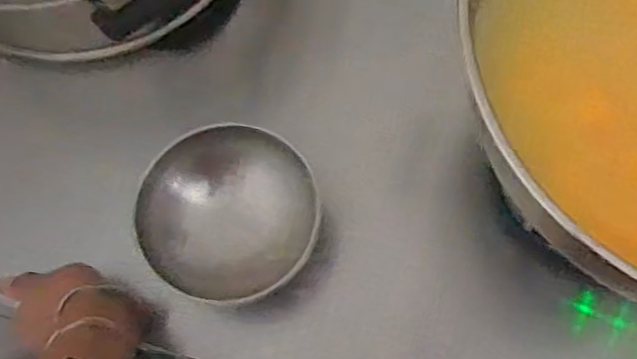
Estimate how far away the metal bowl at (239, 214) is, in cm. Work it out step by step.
Edges: (133, 213), (321, 213)
Physical span: about 14.9 cm
Span in the image = 321 - 133 = 188 px
Focal length: about 660 px
Distance from the camera = focal length * physical span / span in the image = 660 * 14.9 / 188 = 52.3 cm
